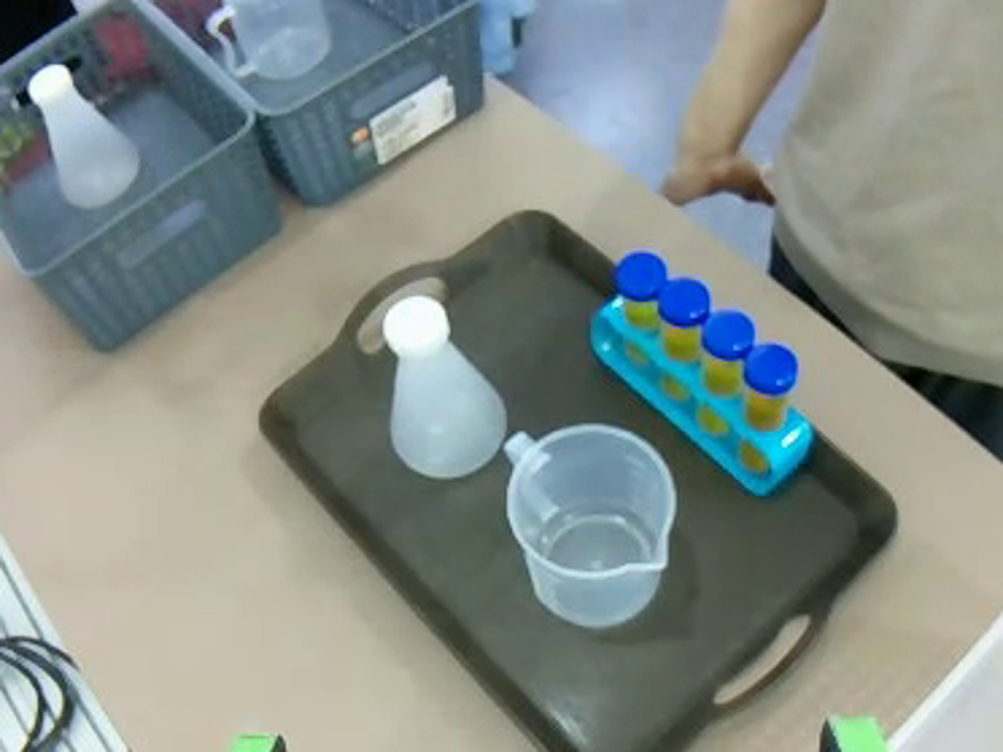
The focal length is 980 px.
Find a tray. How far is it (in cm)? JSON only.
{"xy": [613, 702], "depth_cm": 61.6}
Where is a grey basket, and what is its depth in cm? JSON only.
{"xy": [117, 265], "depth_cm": 71.2}
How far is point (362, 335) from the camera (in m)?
0.753
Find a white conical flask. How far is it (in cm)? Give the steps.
Position in the image: (446, 413)
Edges: (393, 390), (490, 383)
Apparent span = sqrt((490 - 393)^2 + (390 - 383)^2) = 97 px
True span: about 6.7 cm
Distance from the camera = focal length * true span / apparent span = 980 * 6.7 / 97 = 67.7 cm
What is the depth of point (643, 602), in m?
0.605
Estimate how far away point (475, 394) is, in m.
0.648
